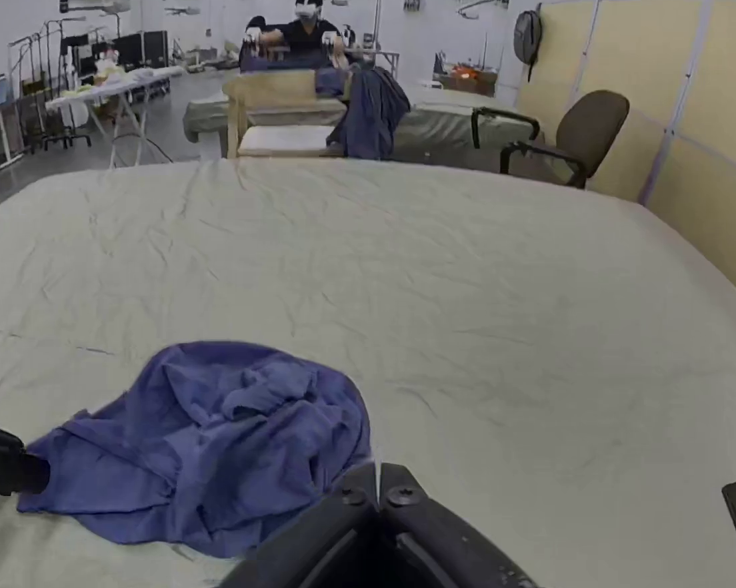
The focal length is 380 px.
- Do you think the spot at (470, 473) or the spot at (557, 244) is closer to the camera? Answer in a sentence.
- The spot at (470, 473) is closest.
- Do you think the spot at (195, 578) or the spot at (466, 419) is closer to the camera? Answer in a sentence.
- The spot at (195, 578) is closest.
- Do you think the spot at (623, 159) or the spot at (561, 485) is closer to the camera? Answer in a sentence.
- The spot at (561, 485) is closest.
